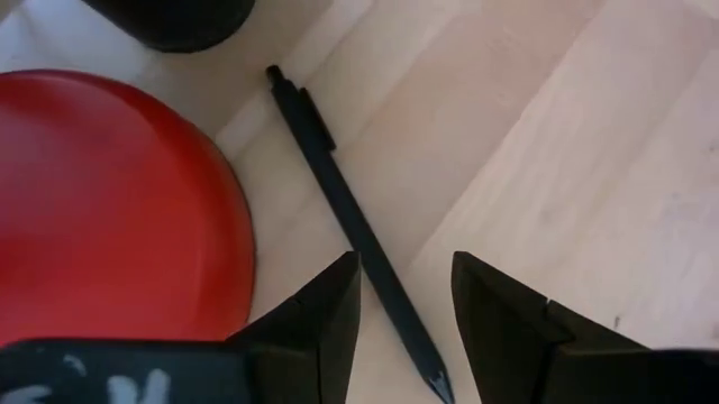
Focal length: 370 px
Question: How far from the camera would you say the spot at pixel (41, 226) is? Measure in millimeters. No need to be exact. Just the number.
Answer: 110

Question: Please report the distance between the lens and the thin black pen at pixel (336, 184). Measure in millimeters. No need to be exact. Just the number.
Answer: 141

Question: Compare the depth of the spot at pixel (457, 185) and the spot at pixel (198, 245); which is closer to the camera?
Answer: spot at pixel (198, 245)

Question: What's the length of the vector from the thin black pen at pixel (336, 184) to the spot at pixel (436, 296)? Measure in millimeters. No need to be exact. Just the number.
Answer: 57

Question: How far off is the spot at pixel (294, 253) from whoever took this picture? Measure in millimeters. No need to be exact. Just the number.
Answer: 140

